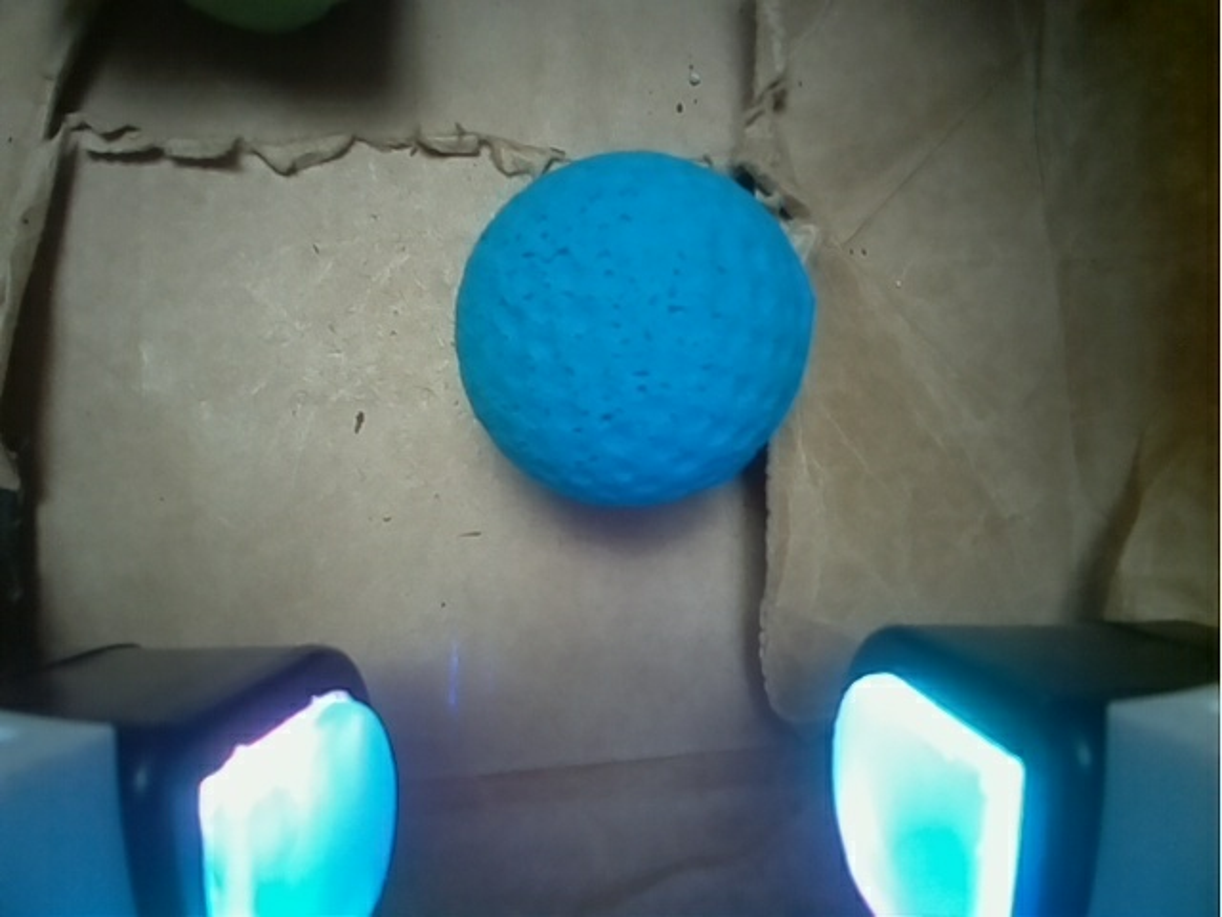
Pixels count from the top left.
What gripper opening do I need for the blue ball in cm? 3.6 centimetres, roughly.
